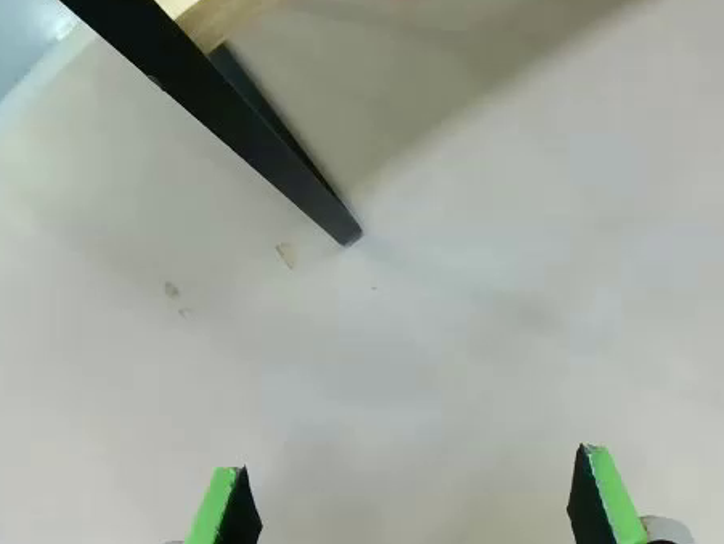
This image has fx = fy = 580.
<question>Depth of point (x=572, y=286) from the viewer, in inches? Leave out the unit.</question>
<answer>9.2</answer>
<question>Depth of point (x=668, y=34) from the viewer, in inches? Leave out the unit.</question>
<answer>9.7</answer>
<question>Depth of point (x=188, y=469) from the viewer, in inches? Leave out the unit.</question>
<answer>10.0</answer>
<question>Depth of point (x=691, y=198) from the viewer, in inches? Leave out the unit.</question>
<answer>9.0</answer>
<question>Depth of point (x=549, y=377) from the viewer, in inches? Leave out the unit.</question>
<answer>9.0</answer>
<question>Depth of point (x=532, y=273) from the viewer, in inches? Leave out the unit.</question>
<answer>9.4</answer>
